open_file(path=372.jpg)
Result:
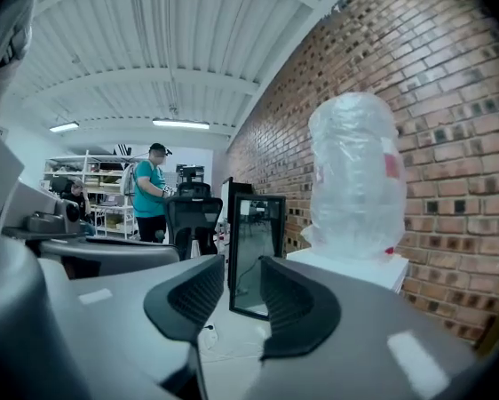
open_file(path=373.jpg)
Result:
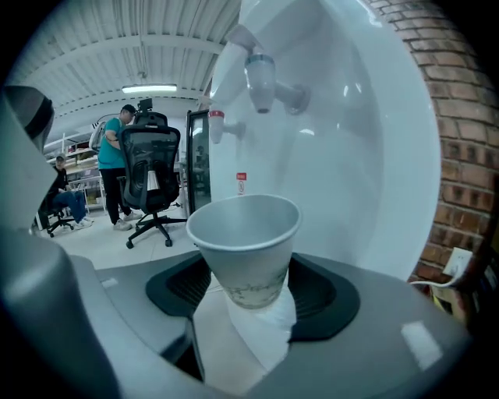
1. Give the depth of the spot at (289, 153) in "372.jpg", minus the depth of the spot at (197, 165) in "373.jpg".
0.262 meters
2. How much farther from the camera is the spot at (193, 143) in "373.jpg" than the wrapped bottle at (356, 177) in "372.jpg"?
0.485 meters
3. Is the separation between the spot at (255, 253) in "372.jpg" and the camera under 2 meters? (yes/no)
Yes
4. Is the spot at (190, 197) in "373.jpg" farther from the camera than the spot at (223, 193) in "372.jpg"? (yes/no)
No
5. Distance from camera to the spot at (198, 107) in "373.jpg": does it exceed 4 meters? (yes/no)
No
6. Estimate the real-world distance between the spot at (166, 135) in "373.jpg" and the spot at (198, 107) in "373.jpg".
2.657 meters
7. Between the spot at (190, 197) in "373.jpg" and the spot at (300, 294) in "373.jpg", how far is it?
0.891 meters
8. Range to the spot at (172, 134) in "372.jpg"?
2.816 meters
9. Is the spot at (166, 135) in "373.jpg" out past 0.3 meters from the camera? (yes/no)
Yes
